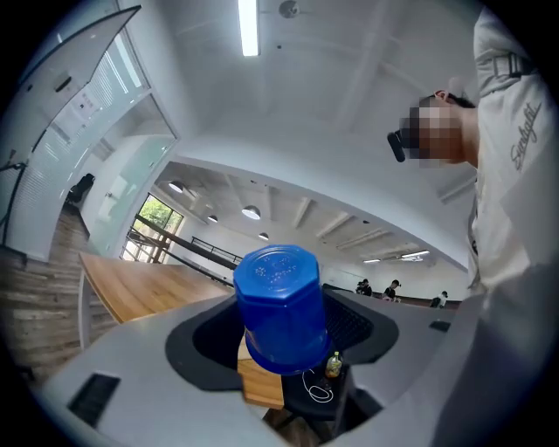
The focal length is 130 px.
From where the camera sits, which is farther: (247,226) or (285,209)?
(247,226)

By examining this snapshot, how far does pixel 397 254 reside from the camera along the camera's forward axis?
419.1 centimetres

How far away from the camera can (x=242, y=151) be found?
182.4cm

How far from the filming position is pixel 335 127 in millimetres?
2027

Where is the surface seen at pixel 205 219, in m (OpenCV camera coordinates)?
(-4.300, -0.374, 6.876)

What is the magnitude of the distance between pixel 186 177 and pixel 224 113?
3.803m

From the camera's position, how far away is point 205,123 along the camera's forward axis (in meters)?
2.022

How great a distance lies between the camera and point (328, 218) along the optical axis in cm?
527.9

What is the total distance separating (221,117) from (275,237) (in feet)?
19.705

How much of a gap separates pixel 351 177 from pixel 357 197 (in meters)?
0.351

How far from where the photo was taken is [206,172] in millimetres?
4652

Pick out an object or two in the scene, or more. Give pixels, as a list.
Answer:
- blue cup (280,306)

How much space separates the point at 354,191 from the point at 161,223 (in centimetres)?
780.3

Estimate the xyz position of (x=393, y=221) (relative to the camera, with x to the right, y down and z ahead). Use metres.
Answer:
(1.598, -0.070, 1.555)

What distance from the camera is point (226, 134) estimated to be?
1.982 m

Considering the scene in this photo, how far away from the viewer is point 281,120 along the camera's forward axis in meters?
2.135

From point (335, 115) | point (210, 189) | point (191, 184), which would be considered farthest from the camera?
point (210, 189)

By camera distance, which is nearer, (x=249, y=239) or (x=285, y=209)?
(x=285, y=209)
